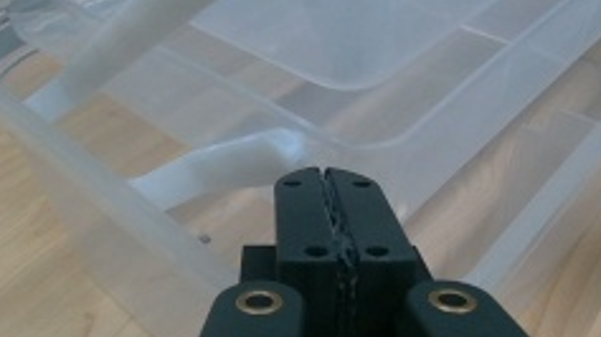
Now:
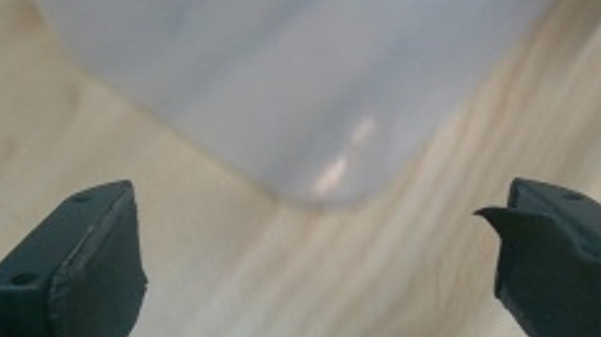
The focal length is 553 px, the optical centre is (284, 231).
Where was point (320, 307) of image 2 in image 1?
out of view
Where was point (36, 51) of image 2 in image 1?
[56, 260]
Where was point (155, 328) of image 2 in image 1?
out of view
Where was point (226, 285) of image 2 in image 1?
out of view
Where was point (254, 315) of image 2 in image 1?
out of view
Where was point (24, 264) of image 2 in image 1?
on the gripper
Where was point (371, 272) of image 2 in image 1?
out of view
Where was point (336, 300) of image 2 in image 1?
out of view
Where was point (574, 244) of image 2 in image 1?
on the gripper
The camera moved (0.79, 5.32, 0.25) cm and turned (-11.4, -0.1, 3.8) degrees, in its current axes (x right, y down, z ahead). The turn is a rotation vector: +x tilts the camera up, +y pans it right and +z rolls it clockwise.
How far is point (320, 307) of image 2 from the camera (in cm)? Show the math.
Match in image 1: out of view, so can't triangulate
Depth ≈ 17.3 cm
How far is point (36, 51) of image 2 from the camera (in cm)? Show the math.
Match in image 1: (56, 260)
Lens distortion: small
Without the rotation = (56, 260) rotated by (11.4, 0.1, -3.8) degrees = (54, 165)
Parallax in y = 165 − 51 = 114 px
Pixels from centre = 165 − 231 = -66 px
Depth = (focal length × move down − pixels from centre × move ahead) ÷ parallax = (553 × 5.32 − (-66) × 0.25) ÷ 114 = (2941.96 − (-16.5)) ÷ 114 = 2958.46 ÷ 114 = 26.0 cm
